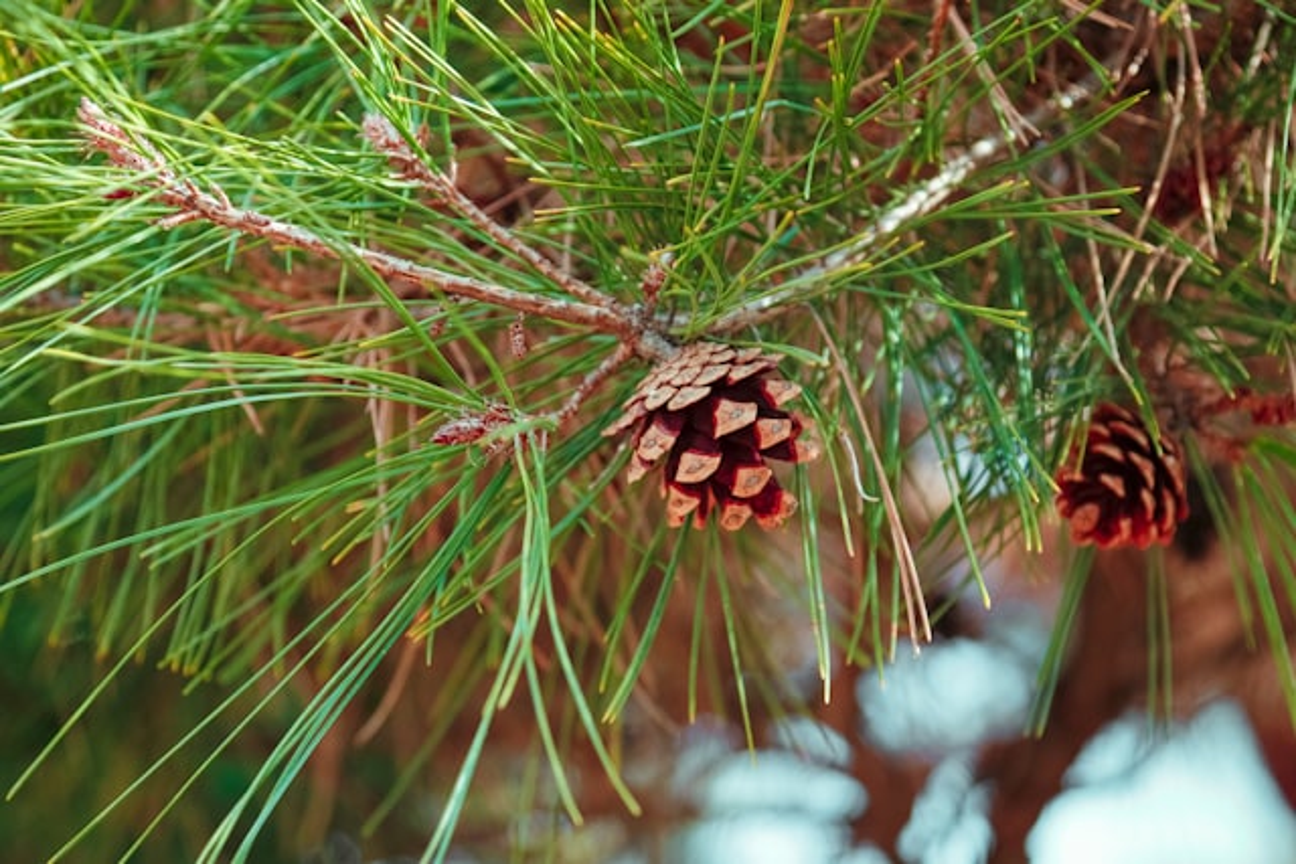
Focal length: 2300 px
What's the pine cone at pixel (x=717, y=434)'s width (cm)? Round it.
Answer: Around 6 cm, I'd say.
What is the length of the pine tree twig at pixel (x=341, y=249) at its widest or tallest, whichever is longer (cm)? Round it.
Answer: Around 17 cm long.
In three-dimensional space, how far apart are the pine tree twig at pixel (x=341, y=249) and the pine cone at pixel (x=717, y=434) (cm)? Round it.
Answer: Somewhere around 12 cm.
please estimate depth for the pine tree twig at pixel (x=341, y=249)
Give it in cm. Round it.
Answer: Its depth is about 61 cm.
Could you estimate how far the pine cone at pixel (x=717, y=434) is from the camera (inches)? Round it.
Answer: I'd say 25 in.
